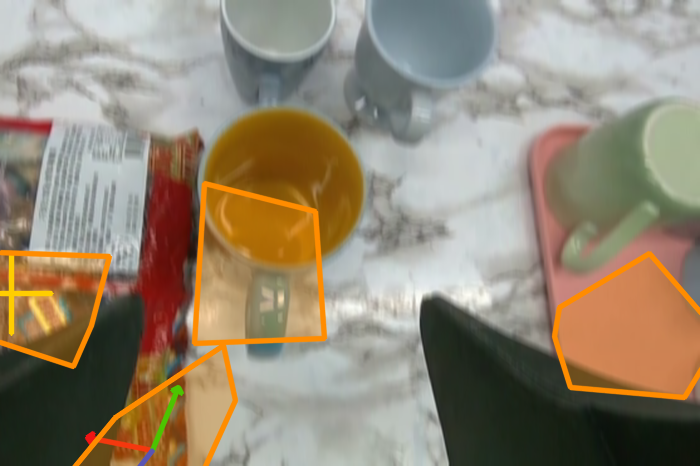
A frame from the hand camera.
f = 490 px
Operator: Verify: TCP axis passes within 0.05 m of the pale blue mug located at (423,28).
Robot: Nope.
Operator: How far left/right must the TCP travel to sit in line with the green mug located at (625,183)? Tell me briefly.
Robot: 0.222 m right, more or less.
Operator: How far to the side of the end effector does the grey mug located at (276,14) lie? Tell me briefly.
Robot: About 0.009 m left.
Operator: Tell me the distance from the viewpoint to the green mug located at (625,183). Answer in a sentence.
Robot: The green mug located at (625,183) sits about 0.324 m away.
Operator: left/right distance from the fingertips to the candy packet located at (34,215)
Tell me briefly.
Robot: From here, 0.147 m left.
